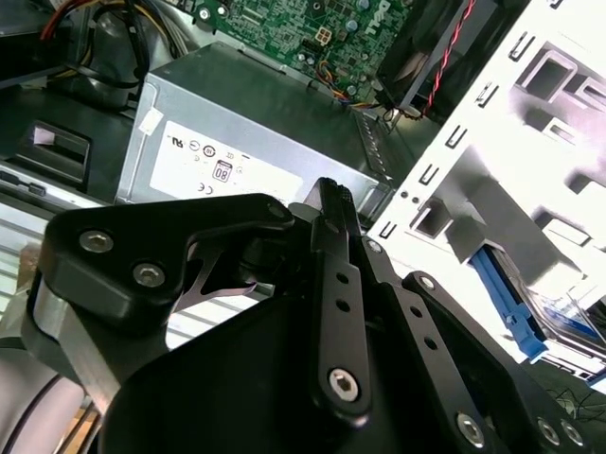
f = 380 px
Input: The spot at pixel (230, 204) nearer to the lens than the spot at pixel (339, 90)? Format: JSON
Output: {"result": true}
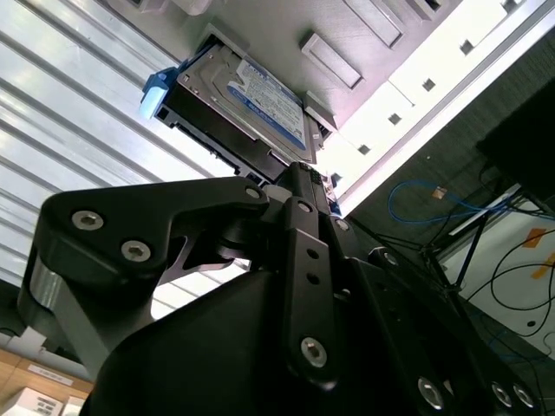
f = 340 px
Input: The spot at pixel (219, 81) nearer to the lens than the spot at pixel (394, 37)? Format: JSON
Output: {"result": true}
